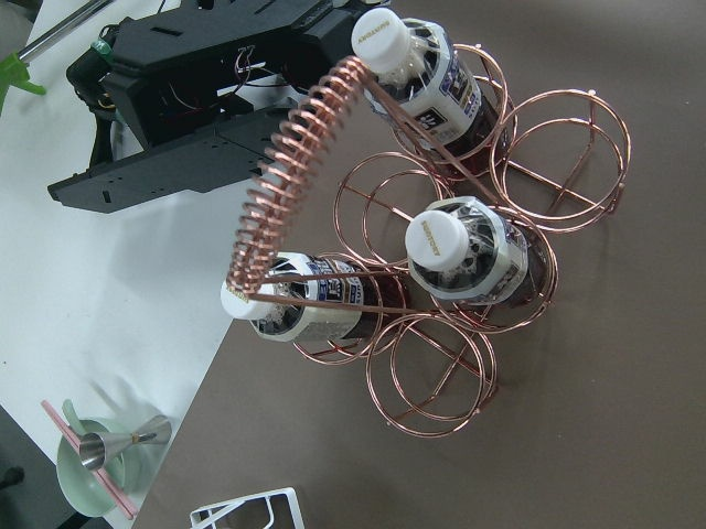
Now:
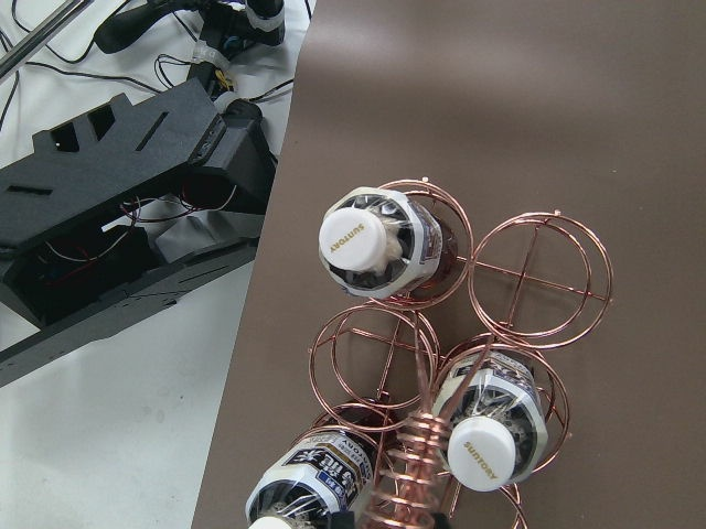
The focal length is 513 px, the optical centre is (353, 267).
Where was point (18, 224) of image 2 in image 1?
[149, 52]
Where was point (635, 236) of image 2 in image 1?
[698, 172]
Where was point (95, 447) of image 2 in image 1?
[169, 283]
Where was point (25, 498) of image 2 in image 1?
[108, 311]
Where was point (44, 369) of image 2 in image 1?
[148, 209]
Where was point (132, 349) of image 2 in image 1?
[218, 207]
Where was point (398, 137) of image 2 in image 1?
[484, 38]
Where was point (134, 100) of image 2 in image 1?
out of view
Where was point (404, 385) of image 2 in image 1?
hidden
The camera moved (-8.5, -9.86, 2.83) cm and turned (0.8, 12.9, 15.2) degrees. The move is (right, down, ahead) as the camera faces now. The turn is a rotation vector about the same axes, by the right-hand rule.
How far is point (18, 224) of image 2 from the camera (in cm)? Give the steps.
Match in image 1: (149, 52)
Lens distortion: small
Without the rotation = (149, 52) rotated by (-0.8, -12.9, -15.2) degrees = (-57, 116)
Parallax in y = 116 - 224 = -108 px
Pixels from centre = 116 - 267 = -151 px
Depth = (focal length * move down - pixels from centre * move ahead) / parallax = (513 * (-9.86) - (-151) * 2.83) / (-108) = (-5058.18 - (-427.33)) / (-108) = -4630.85 / (-108) = 42.9 cm
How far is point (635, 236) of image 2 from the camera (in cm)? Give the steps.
Match in image 1: (698, 172)
Lens distortion: small
Without the rotation = (698, 172) rotated by (-0.8, -12.9, -15.2) degrees = (520, 126)
Parallax in x = 520 - 635 = -115 px
Pixels from centre = 520 - 353 = 167 px
Depth = (focal length * move right - pixels from centre * move ahead) / parallax = (513 * (-8.5) - 167 * 2.83) / (-115) = (-4360.5 - 472.61) / (-115) = -4833.11 / (-115) = 42.0 cm
